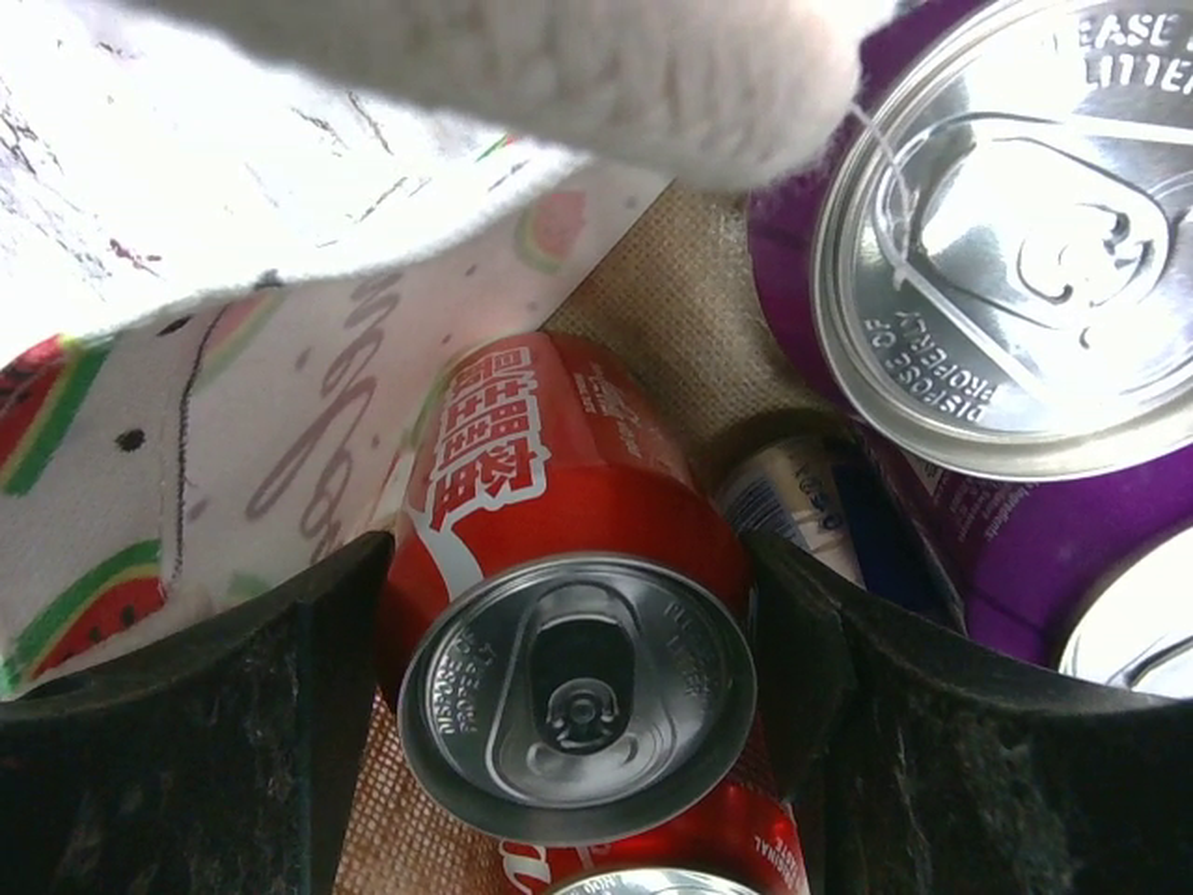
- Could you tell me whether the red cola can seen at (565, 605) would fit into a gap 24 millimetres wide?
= No.
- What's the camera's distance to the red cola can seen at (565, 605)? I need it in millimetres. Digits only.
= 106
